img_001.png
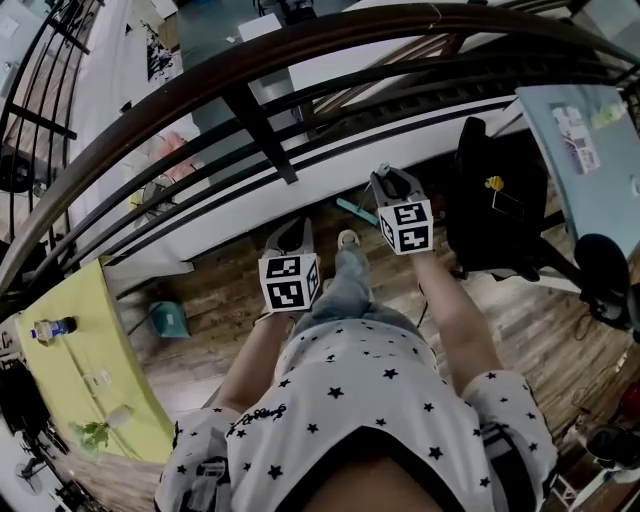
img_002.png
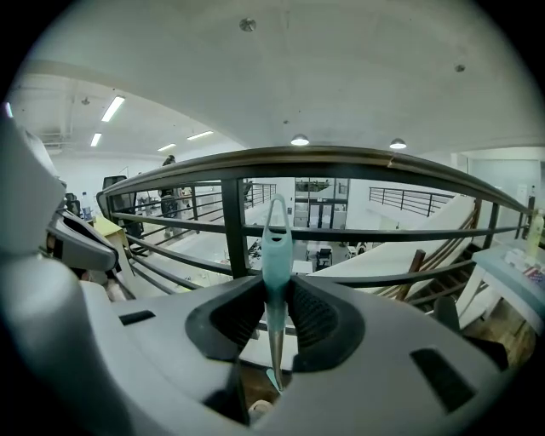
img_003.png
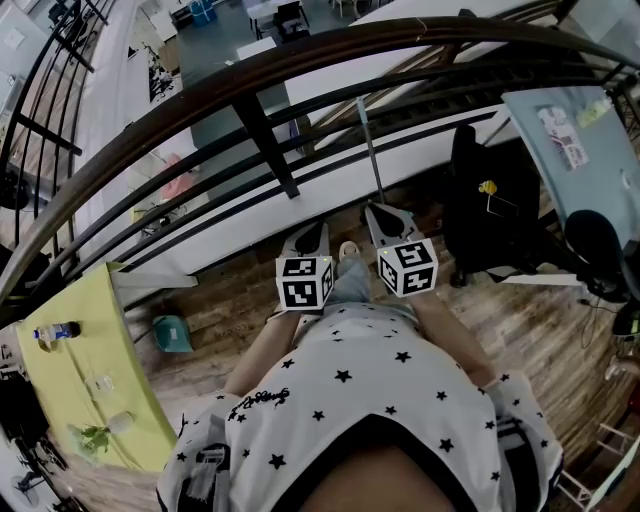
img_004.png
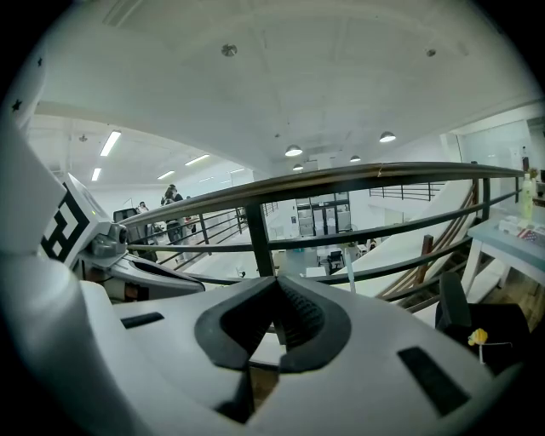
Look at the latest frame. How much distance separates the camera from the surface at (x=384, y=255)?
roughly 1726 mm
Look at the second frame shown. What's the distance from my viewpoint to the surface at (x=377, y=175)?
roughly 274 mm
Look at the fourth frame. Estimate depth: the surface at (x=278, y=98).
roughly 2585 mm
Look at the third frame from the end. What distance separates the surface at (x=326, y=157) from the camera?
roughly 283 mm
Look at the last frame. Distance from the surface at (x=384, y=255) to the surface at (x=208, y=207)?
roughly 2539 mm
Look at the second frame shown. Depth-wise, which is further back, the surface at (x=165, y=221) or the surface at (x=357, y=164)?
the surface at (x=165, y=221)
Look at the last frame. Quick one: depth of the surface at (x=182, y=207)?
roughly 511 mm
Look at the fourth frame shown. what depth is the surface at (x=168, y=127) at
roughly 1396 mm
